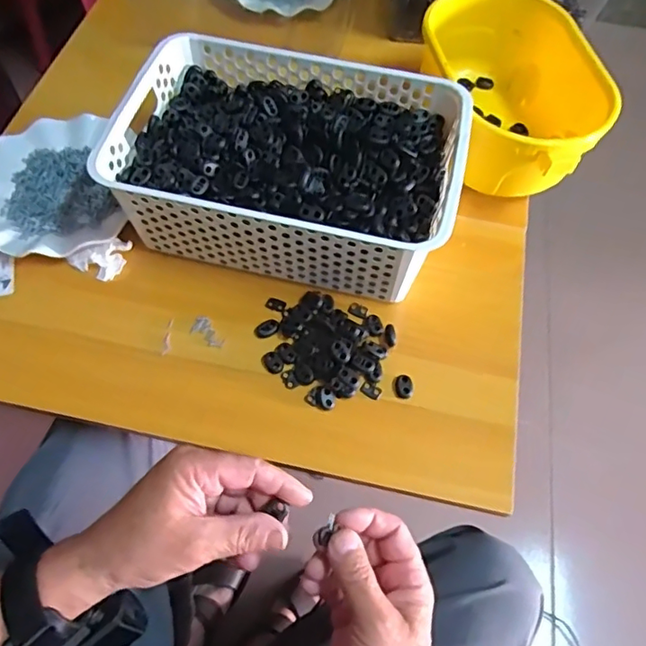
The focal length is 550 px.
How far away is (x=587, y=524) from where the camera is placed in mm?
1188

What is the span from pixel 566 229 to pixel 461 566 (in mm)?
1134

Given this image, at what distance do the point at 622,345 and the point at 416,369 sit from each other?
99.9 centimetres

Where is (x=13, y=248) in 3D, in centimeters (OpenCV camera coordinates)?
(-30.3, -7.3, 53.9)

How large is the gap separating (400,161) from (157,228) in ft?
0.770

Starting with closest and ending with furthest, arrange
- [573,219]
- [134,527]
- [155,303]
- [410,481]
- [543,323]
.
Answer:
1. [134,527]
2. [410,481]
3. [155,303]
4. [543,323]
5. [573,219]

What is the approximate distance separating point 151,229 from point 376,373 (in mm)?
248

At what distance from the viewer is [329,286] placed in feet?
1.744

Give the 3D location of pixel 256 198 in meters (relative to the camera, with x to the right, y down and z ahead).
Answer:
(-0.058, -0.109, 0.483)

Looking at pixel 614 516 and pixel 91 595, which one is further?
pixel 614 516

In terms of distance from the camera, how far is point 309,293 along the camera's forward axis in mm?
534

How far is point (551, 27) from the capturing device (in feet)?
1.996

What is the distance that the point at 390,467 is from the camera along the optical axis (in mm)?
469

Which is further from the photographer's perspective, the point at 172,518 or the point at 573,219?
the point at 573,219

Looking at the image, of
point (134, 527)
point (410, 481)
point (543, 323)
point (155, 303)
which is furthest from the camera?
point (543, 323)

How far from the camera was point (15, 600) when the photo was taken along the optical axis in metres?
0.322

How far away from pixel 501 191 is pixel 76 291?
44.3cm

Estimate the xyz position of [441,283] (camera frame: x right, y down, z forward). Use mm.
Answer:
(119, -40, 556)

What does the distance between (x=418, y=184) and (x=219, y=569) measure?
59.8 cm

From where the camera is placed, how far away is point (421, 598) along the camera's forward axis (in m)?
0.356

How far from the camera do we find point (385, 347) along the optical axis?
508 millimetres

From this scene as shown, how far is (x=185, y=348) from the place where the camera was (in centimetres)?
50.6

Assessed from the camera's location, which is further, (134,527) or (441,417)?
(441,417)
